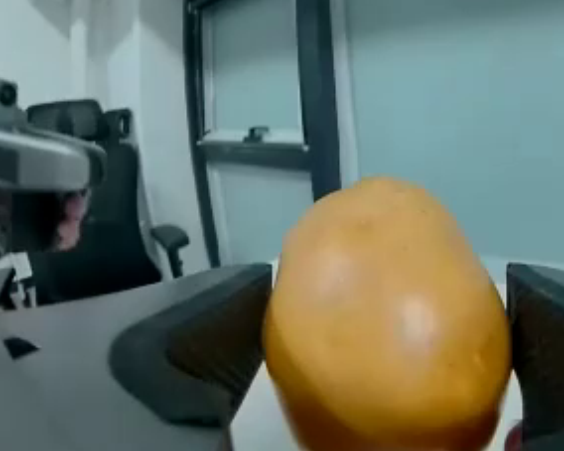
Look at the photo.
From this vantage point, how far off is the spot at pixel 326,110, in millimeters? Depth: 1028 millimeters.
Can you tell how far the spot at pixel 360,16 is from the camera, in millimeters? Around 858 millimeters.
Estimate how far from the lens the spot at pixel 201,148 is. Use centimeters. The spot at pixel 201,148 sits about 176.2 centimeters away.
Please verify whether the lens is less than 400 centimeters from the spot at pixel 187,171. Yes.
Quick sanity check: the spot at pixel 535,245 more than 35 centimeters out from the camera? Yes.
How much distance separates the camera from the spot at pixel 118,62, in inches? The depth is 66.8 inches.
